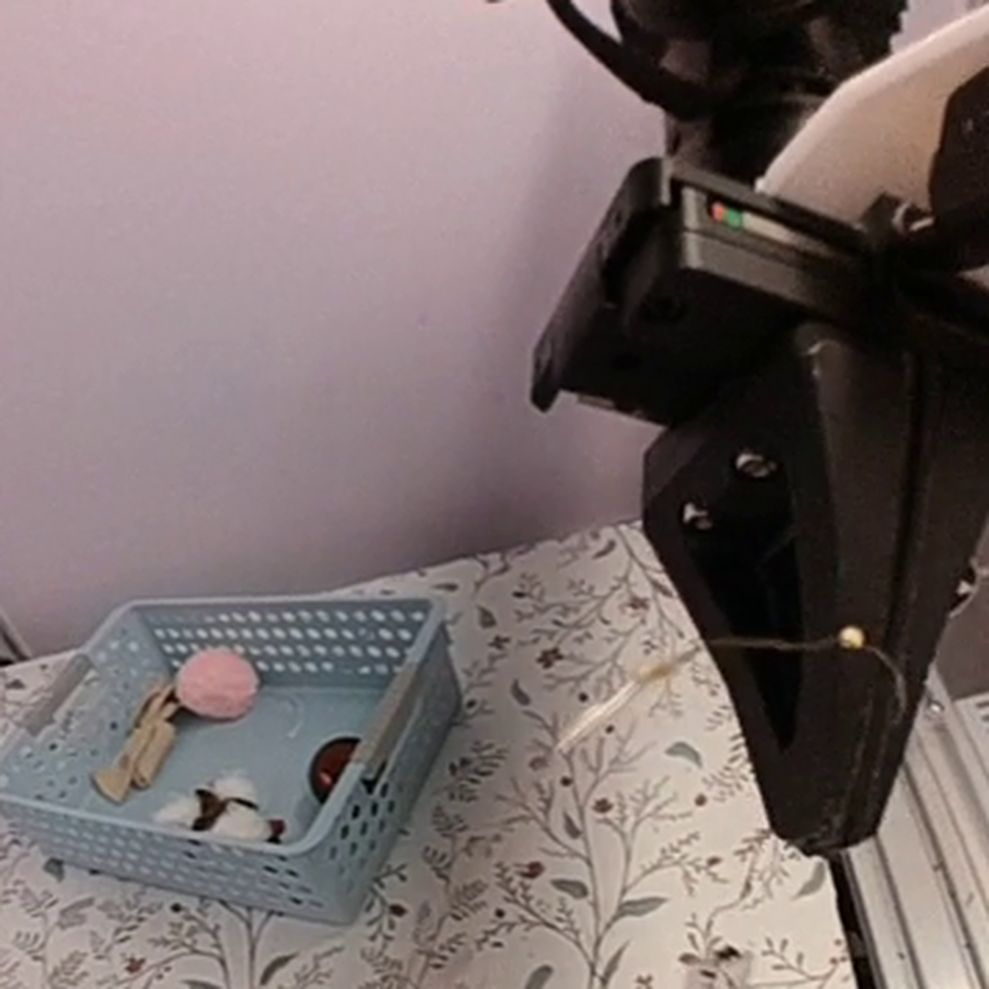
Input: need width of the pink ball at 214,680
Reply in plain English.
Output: The pink ball at 214,680 measures 6.3 cm across.
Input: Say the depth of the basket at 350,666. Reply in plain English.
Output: The distance between the camera and the basket at 350,666 comes out to 68.0 cm.
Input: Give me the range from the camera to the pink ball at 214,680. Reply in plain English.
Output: The estimated depth of the pink ball at 214,680 from the camera is 68.9 cm.
